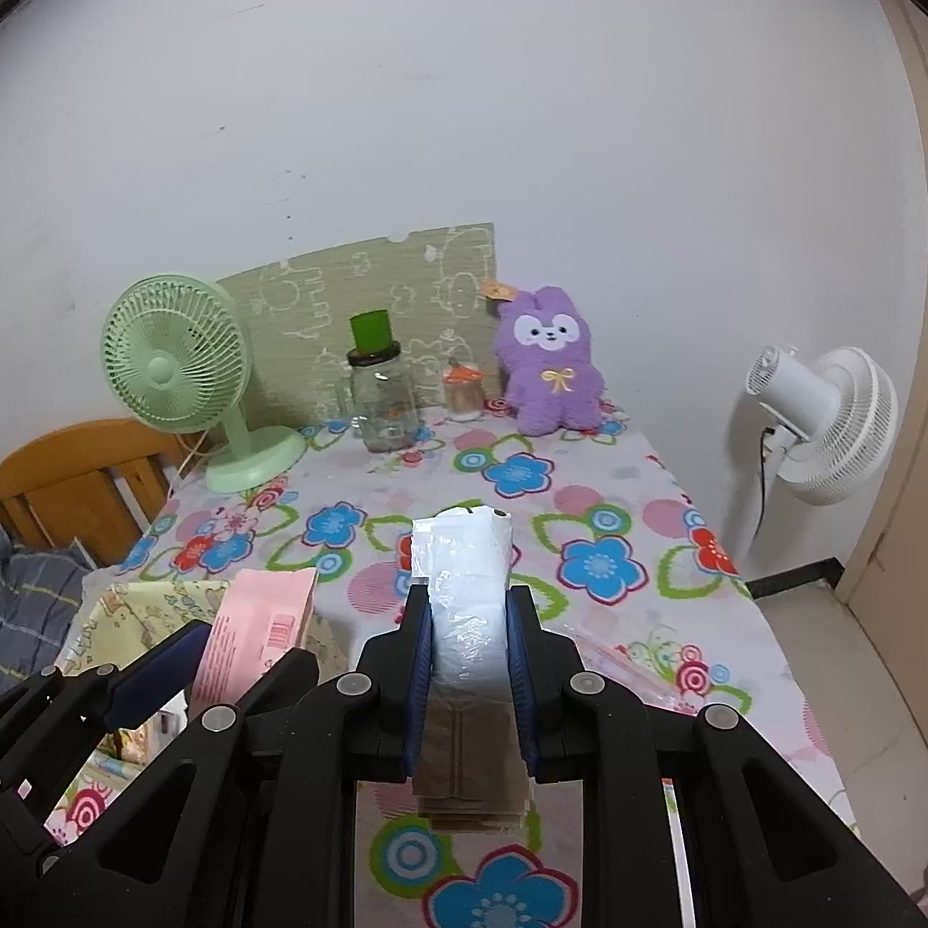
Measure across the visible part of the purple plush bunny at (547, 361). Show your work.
Actual size ≈ 11.9 cm
Edge pixels: (506, 370), (590, 353)
Size in the image = √((590 − 506)² + (370 − 353)²) = 86 px
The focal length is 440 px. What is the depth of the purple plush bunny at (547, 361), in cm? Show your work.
Distance from the camera = focal length × actual size / size in the image = 440 × 11.9 / 86 = 60.9 cm
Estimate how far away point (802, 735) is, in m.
0.203
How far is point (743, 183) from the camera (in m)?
0.498
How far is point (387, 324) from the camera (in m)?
0.528
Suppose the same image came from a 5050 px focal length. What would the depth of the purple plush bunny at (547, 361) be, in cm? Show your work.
Distance from the camera = focal length × actual size / size in the image = 5050 × 11.9 / 86 = 698.8 cm
